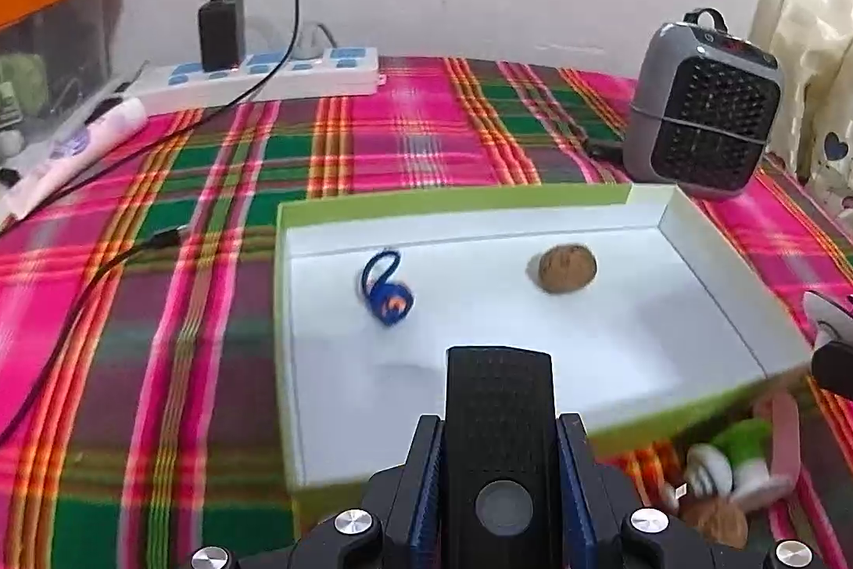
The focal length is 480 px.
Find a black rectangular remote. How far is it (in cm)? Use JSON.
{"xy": [498, 401], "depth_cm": 11.5}
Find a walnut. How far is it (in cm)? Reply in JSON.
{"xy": [567, 266], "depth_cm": 23.8}
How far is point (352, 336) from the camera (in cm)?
21.1
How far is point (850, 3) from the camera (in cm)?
48.5
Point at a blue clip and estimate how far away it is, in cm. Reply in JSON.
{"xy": [385, 297], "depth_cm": 21.2}
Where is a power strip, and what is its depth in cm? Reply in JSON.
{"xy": [257, 69], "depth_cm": 35.9}
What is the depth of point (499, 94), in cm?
44.2
